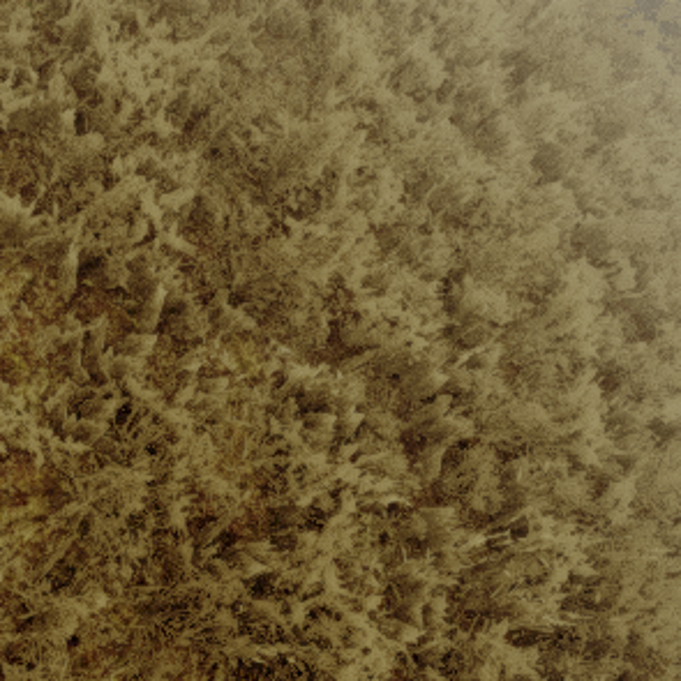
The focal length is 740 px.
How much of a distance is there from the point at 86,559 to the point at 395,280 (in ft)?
7.37

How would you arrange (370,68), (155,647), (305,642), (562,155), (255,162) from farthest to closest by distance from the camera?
(562,155) → (370,68) → (255,162) → (305,642) → (155,647)

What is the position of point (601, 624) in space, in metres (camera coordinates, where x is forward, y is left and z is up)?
(4.81, -1.62, -1.75)

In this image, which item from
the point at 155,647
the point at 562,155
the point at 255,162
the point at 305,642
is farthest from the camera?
the point at 562,155

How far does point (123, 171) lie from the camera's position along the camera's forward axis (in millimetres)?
3660

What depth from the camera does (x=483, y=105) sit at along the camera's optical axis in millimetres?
6023

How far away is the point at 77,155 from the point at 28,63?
0.55m

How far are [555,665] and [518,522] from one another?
83 centimetres

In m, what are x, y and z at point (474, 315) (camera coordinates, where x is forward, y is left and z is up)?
(5.07, -0.91, 0.19)

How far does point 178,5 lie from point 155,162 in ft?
4.65

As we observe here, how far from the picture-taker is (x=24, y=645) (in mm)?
3081

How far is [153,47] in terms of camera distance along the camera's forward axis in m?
3.72

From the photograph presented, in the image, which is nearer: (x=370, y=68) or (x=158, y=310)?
(x=158, y=310)

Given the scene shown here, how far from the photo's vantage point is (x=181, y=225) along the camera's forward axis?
4.07 m

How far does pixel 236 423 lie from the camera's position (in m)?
3.98

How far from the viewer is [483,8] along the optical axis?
582 cm

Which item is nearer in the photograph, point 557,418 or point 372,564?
point 372,564

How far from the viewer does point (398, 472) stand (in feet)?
13.4

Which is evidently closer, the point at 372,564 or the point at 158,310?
the point at 158,310

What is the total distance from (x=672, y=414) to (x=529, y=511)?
1869mm

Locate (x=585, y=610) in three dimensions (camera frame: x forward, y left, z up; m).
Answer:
(4.64, -1.47, -1.61)

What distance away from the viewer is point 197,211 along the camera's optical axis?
13.7ft

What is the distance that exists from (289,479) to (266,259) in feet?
3.65
